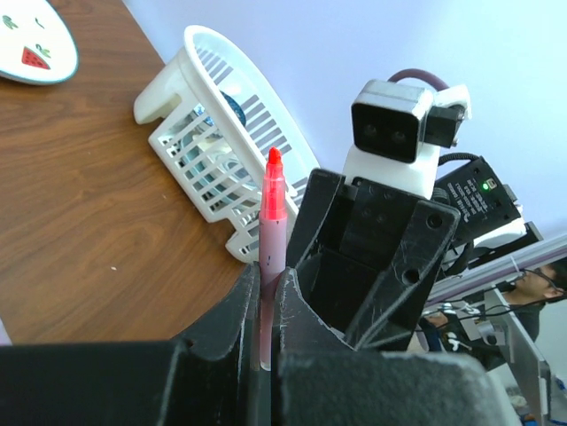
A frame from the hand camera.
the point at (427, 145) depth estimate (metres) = 0.208
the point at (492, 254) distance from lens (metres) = 0.504
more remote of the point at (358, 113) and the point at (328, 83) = point at (328, 83)
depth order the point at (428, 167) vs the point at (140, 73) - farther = point at (140, 73)
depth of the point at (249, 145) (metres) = 0.483
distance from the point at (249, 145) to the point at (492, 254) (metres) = 0.387
